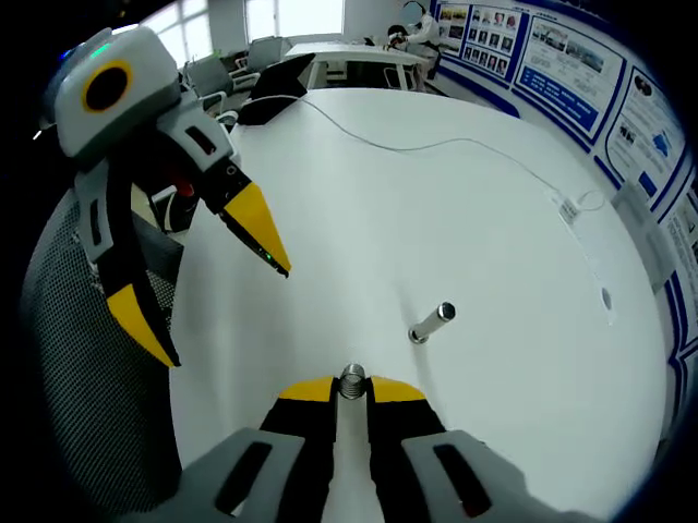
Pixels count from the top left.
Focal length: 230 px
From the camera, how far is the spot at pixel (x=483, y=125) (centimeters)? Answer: 43.0
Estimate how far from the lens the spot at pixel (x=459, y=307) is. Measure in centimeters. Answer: 19.1
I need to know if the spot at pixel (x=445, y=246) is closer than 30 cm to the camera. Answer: yes
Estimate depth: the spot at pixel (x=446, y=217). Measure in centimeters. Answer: 24.6
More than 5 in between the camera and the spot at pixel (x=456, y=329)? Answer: yes
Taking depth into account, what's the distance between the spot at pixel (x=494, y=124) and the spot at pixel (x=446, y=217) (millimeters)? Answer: 487
